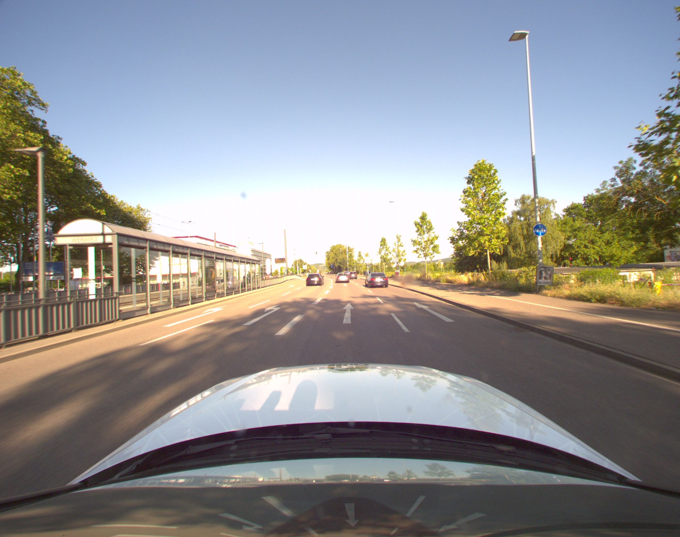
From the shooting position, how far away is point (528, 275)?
13.1m

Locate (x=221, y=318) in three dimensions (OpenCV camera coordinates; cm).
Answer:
(-437, 181, 902)

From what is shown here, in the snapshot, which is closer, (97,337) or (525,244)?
(97,337)

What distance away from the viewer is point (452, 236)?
19.4 m

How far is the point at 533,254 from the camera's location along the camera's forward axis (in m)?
46.5

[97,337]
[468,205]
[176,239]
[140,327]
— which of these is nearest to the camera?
[97,337]

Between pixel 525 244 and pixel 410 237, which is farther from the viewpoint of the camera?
pixel 525 244

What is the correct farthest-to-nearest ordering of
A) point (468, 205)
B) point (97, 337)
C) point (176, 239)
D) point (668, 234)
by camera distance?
point (668, 234) → point (468, 205) → point (176, 239) → point (97, 337)

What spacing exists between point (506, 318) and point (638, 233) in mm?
34080

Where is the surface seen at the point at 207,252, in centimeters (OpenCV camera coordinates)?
(-770, -83, 1424)

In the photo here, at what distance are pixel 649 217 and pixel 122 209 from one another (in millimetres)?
73892

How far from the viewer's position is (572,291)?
9.59 m

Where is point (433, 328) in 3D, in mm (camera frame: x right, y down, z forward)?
(2349, 1606, 6762)

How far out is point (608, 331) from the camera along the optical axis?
5.23 m

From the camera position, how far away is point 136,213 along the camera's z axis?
46.2 meters

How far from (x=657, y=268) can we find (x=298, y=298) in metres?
38.8

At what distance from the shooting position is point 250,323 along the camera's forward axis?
7988 millimetres

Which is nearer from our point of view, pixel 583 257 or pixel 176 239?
pixel 176 239

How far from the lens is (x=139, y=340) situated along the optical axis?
6229 millimetres

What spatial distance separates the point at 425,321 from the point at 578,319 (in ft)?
12.0

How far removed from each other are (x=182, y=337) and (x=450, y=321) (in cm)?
723

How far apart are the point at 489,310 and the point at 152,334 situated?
33.0 feet

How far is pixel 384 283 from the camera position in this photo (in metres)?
22.4
